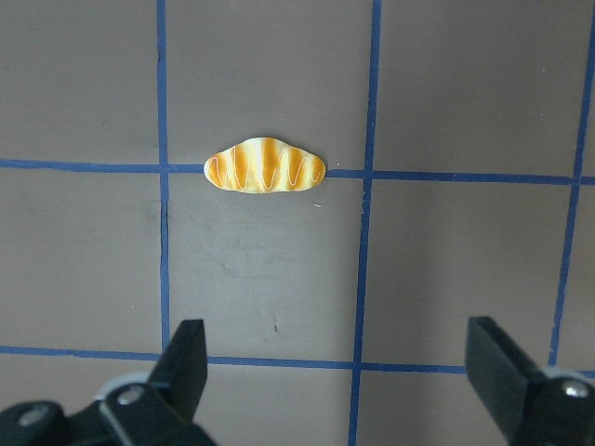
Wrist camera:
distance from camera to the point at 564,55 ... 467 mm
the point at 186,67 z distance from camera ... 482 mm
the point at 429,124 range from camera ... 483 mm
the point at 325,307 range from camera ... 519 mm
